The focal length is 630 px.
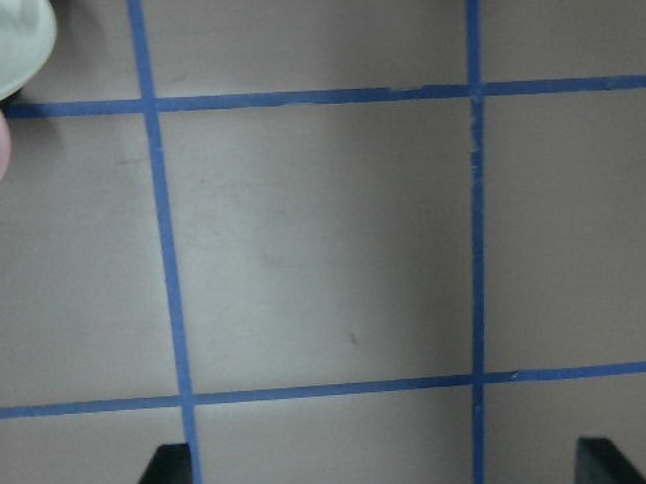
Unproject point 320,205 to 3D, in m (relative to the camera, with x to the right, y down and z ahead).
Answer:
(-0.002, -0.028, 0.480)

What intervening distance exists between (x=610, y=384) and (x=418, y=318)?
181mm

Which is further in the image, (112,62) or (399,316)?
(399,316)

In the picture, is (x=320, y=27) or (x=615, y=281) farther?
(x=615, y=281)

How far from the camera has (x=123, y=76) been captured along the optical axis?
17.57 inches

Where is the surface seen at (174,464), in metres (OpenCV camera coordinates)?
(-0.032, 0.047, 0.134)

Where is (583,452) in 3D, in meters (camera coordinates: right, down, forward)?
(0.059, 0.048, 0.141)

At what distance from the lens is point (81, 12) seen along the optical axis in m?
0.434

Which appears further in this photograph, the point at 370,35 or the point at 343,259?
the point at 343,259

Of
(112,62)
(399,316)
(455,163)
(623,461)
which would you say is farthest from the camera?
(399,316)

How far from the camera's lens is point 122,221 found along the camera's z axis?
1.554 feet

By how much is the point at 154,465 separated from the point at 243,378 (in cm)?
38.5

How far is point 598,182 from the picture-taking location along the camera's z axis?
487 millimetres

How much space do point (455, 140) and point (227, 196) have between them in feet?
0.583

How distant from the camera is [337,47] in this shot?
0.450m

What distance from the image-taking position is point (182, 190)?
470mm

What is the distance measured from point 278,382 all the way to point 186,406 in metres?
0.078

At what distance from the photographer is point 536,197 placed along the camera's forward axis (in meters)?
0.487

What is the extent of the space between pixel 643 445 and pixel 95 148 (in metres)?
0.524

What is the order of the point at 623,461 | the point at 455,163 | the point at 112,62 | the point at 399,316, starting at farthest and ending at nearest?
the point at 399,316 → the point at 455,163 → the point at 112,62 → the point at 623,461

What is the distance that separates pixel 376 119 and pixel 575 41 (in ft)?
0.516

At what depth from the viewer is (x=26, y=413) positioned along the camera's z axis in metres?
0.509

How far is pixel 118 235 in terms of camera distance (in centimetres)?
47.6
